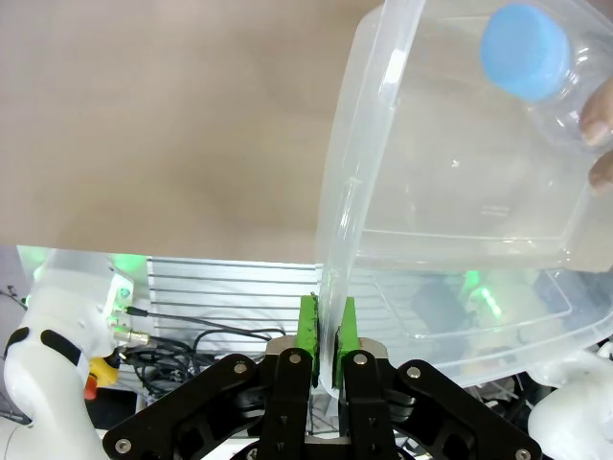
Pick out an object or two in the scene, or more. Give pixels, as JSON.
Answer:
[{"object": "wall", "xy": [383, 173]}, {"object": "pale blue cap", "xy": [522, 38]}]

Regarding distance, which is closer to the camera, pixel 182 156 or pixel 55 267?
pixel 182 156

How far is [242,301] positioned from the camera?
0.584 m

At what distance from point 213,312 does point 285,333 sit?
0.488 ft

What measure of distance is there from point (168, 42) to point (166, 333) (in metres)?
0.496

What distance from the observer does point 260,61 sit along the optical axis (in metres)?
0.261

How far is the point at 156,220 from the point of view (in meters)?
0.318

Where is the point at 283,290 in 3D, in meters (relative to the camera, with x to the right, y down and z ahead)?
(-0.040, 0.096, 0.592)

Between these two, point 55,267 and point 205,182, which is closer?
point 205,182

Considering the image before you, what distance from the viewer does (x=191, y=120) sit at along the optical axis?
0.904 ft

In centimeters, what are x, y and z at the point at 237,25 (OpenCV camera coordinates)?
(-5.6, -16.8, 24.1)

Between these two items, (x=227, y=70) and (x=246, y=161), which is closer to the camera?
(x=227, y=70)

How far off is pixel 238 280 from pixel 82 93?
386 mm

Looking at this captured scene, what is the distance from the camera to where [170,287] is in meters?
0.536

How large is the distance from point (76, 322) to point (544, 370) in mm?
759

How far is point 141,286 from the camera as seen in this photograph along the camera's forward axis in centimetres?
51.9

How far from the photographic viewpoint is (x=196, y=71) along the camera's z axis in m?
0.254

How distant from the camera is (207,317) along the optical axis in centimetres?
58.4
